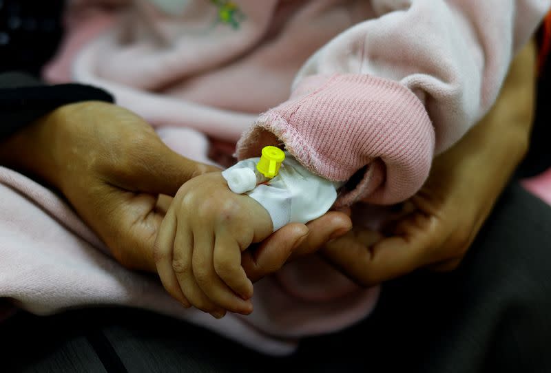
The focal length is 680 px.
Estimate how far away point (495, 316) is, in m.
0.385
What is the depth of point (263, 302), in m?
0.410
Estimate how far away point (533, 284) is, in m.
0.385
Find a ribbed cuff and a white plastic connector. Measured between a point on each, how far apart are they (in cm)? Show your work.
Ribbed cuff: at (352, 135), depth ≈ 32.2 cm
White plastic connector: at (241, 179), depth ≈ 30.4 cm
Offset in the image plane ≈ 5.6 cm
Depth offset = 32.2 - 30.4 = 1.8 cm
Straight-line distance = √(offset in the image plane² + depth offset²) = √(5.6² + 1.8²) = 5.9 cm
